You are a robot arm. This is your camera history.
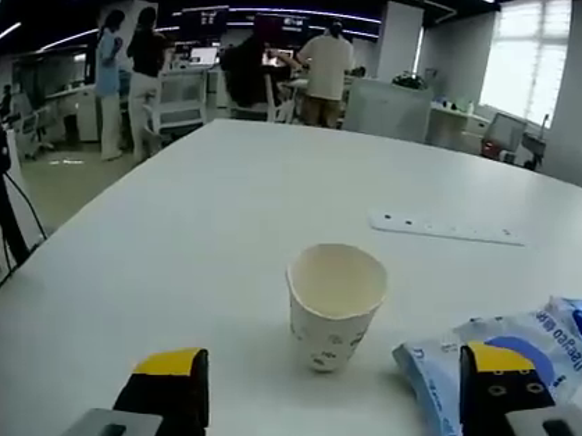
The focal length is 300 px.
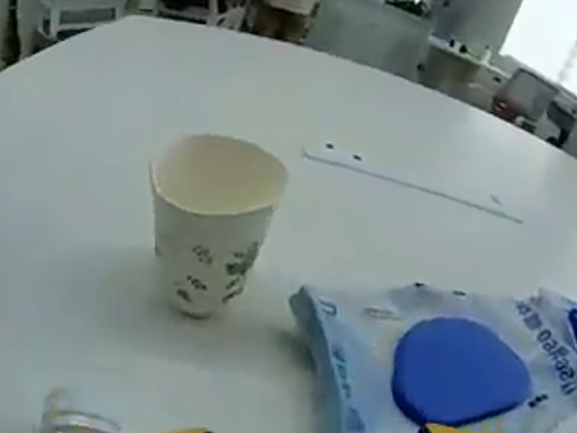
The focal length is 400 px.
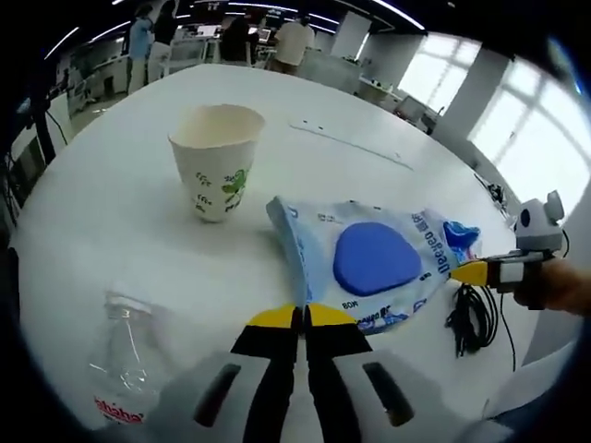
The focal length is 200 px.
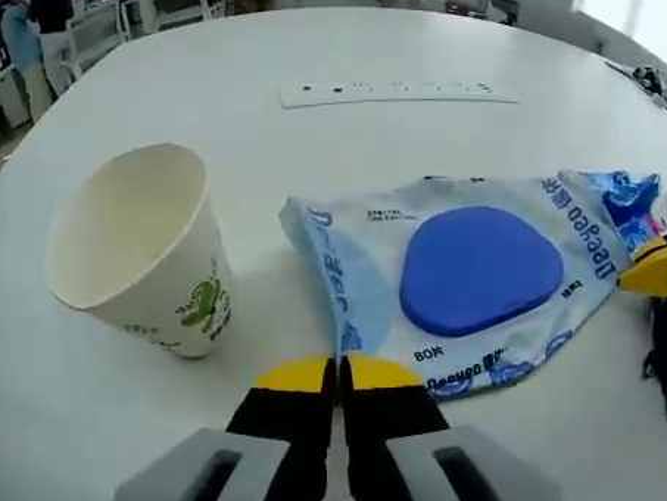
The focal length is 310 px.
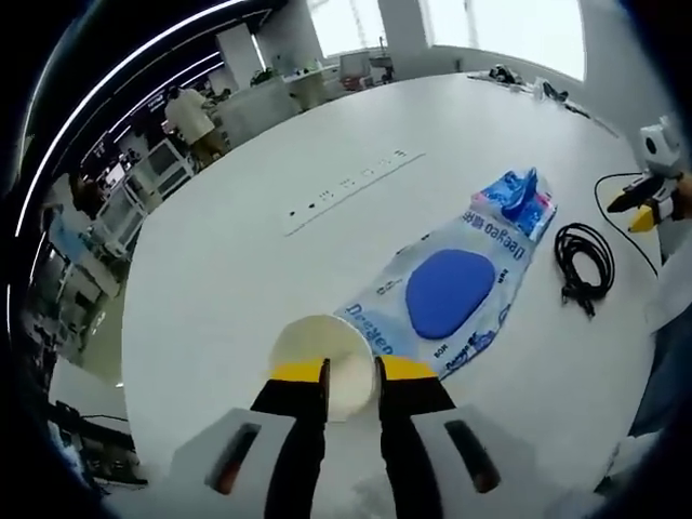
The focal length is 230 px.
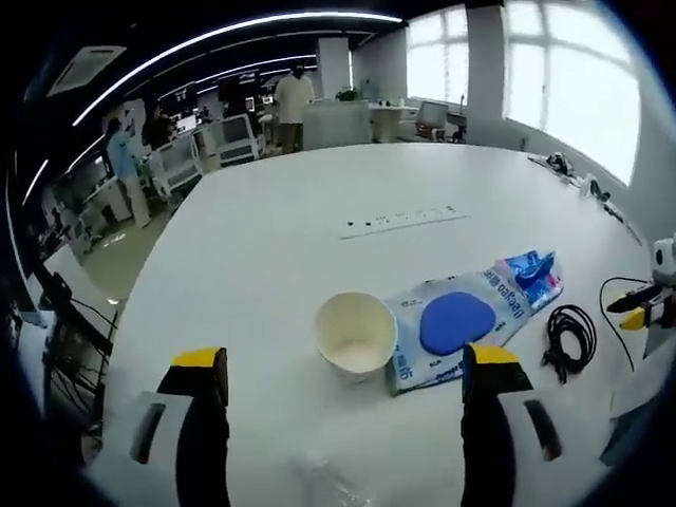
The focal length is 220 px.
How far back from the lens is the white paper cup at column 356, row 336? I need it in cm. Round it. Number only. 22
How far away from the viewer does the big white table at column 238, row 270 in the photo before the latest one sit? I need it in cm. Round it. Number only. 30
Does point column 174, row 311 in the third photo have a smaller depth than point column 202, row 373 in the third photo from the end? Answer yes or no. yes
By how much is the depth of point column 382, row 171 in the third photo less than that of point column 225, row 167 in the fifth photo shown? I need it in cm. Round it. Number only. 27
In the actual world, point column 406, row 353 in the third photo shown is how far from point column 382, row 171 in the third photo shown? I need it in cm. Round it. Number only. 29
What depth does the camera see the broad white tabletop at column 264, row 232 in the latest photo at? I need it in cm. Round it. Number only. 41
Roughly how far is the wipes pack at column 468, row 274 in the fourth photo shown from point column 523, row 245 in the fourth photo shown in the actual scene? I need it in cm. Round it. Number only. 5
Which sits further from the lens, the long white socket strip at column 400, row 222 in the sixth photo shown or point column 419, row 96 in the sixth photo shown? point column 419, row 96 in the sixth photo shown
